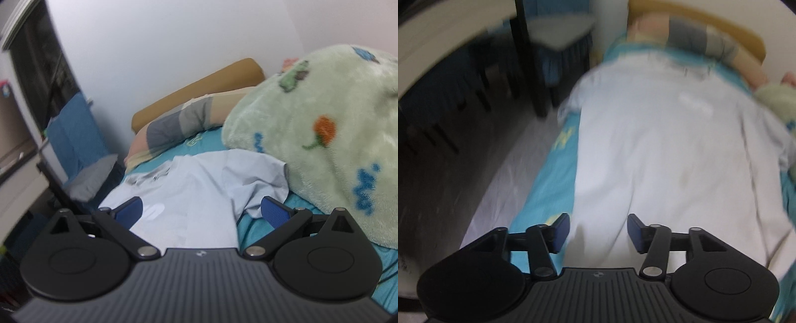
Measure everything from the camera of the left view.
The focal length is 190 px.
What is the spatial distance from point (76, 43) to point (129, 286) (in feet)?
5.06

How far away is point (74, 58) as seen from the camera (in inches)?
39.44

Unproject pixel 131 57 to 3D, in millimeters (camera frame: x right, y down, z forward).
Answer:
(-456, -625, 1011)

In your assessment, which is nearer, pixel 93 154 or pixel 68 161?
pixel 93 154

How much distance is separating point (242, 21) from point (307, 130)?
0.98m

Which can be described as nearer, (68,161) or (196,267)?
(196,267)

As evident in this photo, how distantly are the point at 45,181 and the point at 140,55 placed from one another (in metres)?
0.91

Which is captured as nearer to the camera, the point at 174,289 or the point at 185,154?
the point at 174,289

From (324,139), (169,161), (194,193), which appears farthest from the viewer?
(169,161)

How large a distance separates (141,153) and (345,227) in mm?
772

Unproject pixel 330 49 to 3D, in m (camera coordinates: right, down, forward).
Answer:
(0.247, -0.204, 0.249)

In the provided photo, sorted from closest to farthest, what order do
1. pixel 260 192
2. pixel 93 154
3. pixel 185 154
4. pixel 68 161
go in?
pixel 260 192, pixel 185 154, pixel 93 154, pixel 68 161

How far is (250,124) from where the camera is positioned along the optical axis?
0.38 m

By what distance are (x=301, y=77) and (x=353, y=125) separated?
134 mm

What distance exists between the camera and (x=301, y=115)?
0.848 feet

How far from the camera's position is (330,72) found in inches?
8.66

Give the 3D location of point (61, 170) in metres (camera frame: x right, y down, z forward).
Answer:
(-1.434, 0.159, 1.496)

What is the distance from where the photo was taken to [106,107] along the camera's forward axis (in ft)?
3.86

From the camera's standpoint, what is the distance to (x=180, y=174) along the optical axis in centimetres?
49.5

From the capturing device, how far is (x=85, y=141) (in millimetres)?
1084

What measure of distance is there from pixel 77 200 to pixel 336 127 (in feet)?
3.39

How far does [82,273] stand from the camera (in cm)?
3.8

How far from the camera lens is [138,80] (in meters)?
1.08
